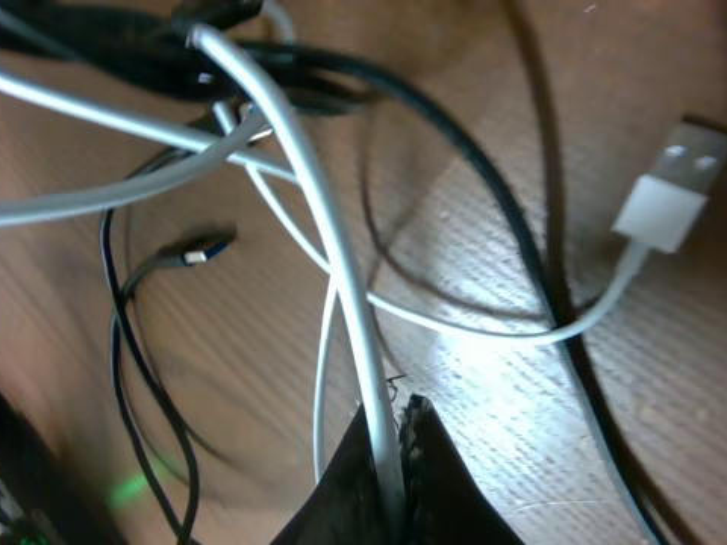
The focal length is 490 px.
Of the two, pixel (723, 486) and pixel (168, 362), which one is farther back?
Pixel (168, 362) lies farther out.
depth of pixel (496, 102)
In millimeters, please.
It's 123 mm away.
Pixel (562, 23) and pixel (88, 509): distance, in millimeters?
roughly 402 mm
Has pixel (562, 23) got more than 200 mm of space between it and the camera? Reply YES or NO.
NO.
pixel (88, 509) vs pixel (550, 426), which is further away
That would be pixel (88, 509).
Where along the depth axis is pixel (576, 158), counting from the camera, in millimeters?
115 mm from the camera.
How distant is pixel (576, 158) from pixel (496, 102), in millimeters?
Straight line: 25 mm.
